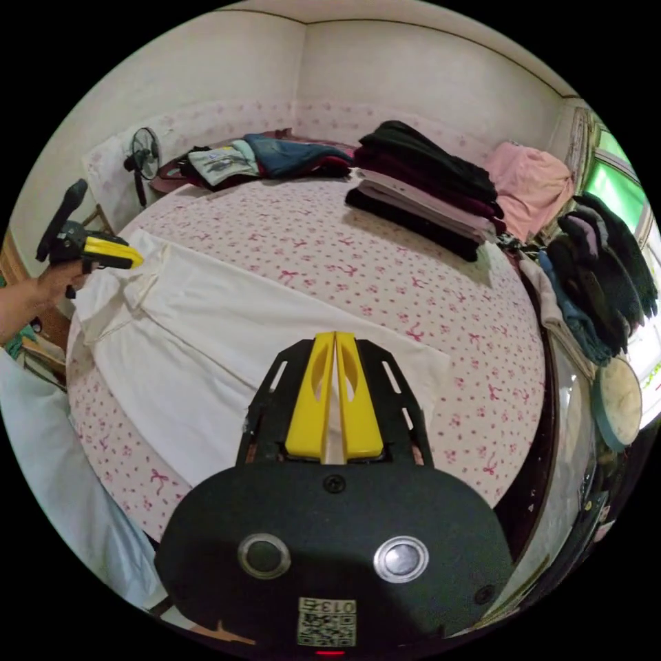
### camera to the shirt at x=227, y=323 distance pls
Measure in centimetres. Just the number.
20.5

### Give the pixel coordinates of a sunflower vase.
not visible

